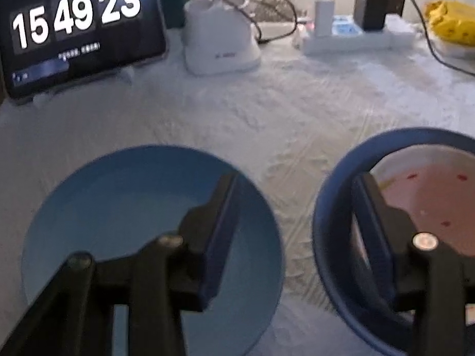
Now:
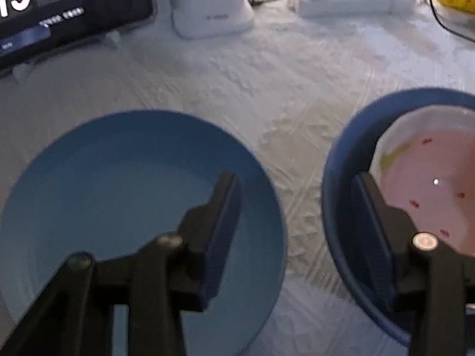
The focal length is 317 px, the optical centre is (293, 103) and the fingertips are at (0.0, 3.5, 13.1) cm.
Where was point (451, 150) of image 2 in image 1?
[435, 183]
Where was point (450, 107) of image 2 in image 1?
[434, 146]
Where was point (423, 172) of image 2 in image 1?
[409, 204]
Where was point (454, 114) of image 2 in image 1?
[438, 151]
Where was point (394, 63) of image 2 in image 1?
[392, 99]
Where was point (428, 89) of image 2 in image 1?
[417, 128]
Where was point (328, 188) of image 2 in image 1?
[322, 217]
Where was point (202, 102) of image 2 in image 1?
[211, 137]
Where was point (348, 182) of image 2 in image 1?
[342, 205]
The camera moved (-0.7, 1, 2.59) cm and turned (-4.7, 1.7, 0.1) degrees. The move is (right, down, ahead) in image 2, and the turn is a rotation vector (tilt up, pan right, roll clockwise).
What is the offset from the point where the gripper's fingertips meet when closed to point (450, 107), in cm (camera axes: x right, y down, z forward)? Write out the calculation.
Same point in image 1: (434, 146)
Lens distortion: too large to triangulate
Depth by eye ≈ 17.5 cm
Right of the camera ≈ 9.5 cm
Down from the camera ≈ 0.3 cm
Offset = (right, down, depth) − fingertips = (9.5, 0.3, 17.5) − (0.0, 3.5, 13.1) = (9.5, -3.2, 4.4) cm
If I closed now, would that point be between the fingertips? no
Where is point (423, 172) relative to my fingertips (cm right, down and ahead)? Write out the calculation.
Same point in image 1: (409, 204)
Lens distortion: large, but it has little effect on this depth
Without the rotation = (409, 204) rotated by (4.7, -1.7, -0.1) degrees = (396, 175)
Disparity in x = 396 − 423 = -27 px
Pixels from centre = 396 − 293 = 103 px
Depth = (focal length × move right − pixels from centre × move ahead) / disparity = (317 × (-0.7) − 103 × 2.59) / (-27) = (-221.9 − 266.77) / (-27) = -488.67 / (-27) = 18.1 cm
Right of the camera ≈ 8.0 cm
Down from the camera ≈ 4.3 cm
Offset = (right, down, depth) − fingertips = (8.0, 4.3, 18.1) − (0.0, 3.5, 13.1) = (8.0, 0.8, 5.0) cm
If I closed now, would that point be between the fingertips? no
